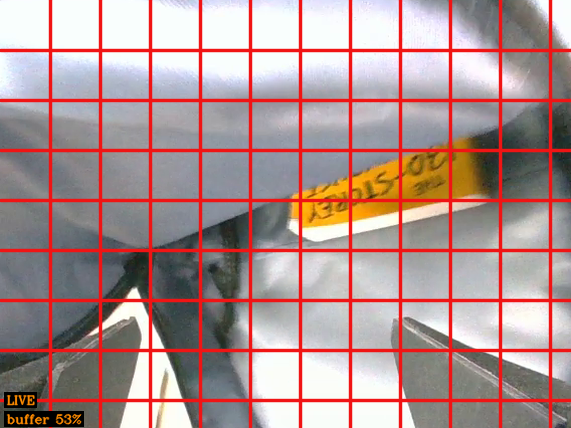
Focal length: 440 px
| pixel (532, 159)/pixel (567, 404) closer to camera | pixel (567, 404) |
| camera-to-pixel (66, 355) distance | 0.101 m |
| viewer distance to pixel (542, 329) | 0.234 m |
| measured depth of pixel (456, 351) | 0.103 m |
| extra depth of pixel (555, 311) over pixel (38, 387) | 0.153 m |
